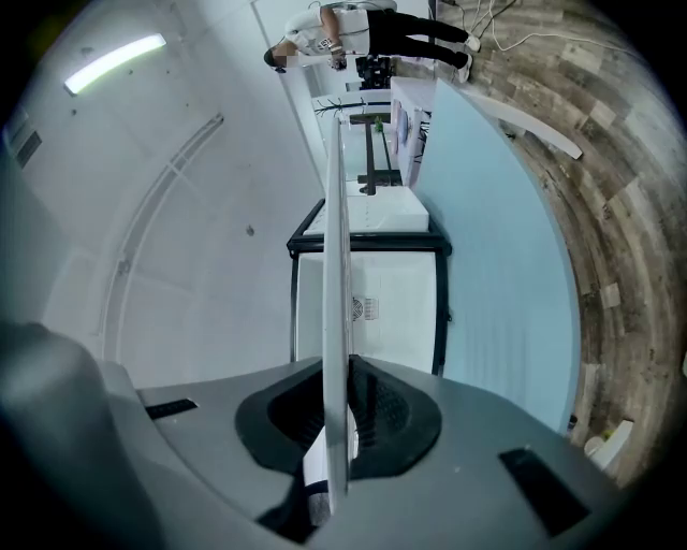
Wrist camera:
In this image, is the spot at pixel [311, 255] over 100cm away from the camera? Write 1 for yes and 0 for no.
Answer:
0
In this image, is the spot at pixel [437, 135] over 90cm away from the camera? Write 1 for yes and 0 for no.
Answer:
0
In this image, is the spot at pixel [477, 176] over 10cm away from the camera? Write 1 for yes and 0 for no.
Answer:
1
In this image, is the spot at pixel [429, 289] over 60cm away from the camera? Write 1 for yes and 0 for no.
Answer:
0
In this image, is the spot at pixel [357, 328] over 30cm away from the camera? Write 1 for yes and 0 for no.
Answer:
1
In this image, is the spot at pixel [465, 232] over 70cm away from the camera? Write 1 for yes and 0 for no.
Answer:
0
